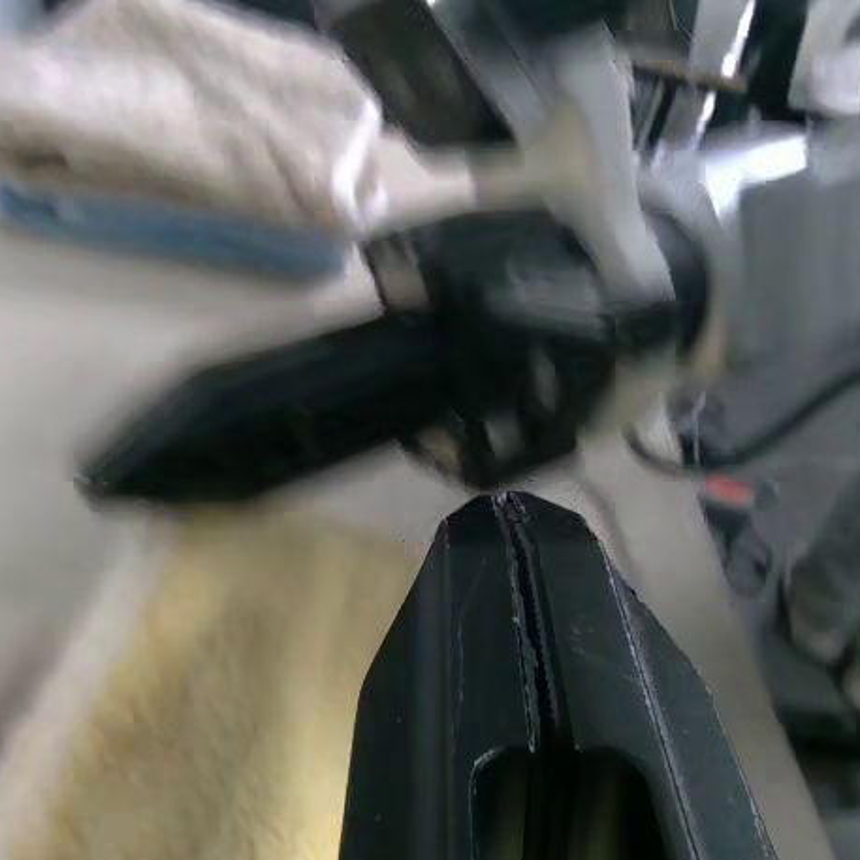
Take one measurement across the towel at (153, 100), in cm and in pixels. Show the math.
Real size ≈ 15.9 cm
Edges: (6, 77), (376, 136)
Size in pixels = √((376 − 6)² + (136 − 77)²) = 375 px
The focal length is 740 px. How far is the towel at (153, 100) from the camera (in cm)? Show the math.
Depth = focal length × real size ÷ size in pixels = 740 × 15.9 ÷ 375 = 31.4 cm
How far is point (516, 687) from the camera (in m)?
0.061
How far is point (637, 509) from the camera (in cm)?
26.2
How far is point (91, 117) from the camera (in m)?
0.304
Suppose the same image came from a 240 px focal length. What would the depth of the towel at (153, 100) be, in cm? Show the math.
Depth = focal length × real size ÷ size in pixels = 240 × 15.9 ÷ 375 = 10.2 cm
